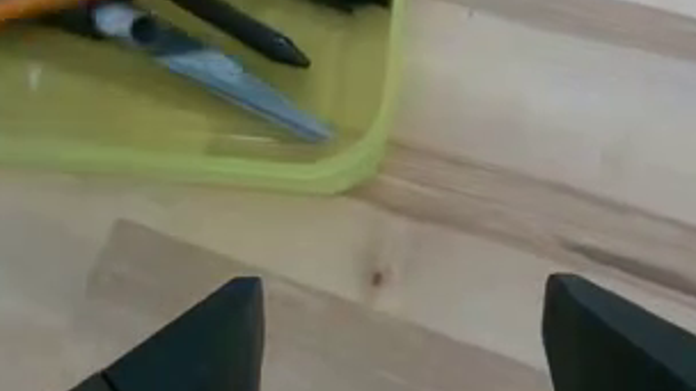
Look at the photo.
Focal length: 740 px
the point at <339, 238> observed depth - 25.0 cm.
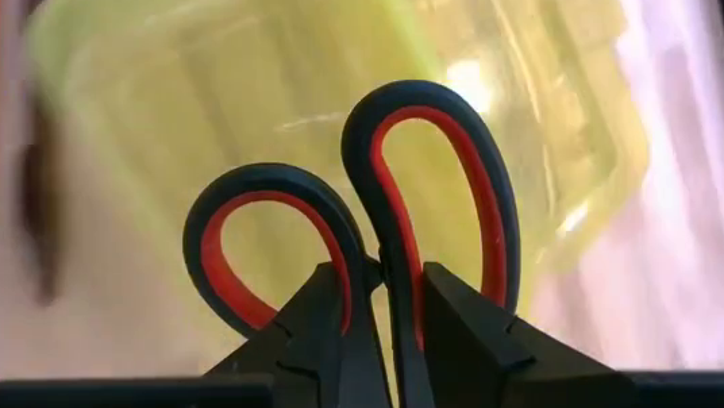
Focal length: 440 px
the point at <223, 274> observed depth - 10.3 cm.
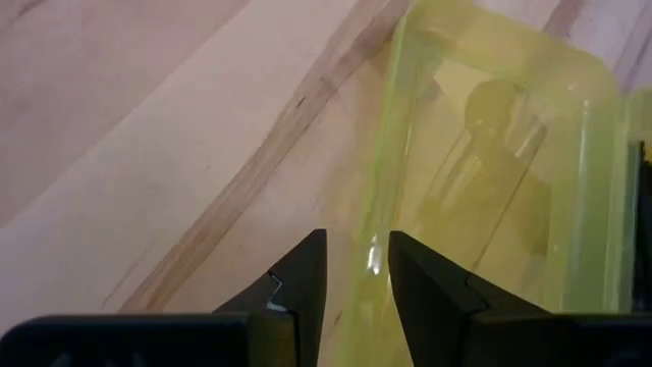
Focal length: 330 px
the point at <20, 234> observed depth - 10.7 cm.
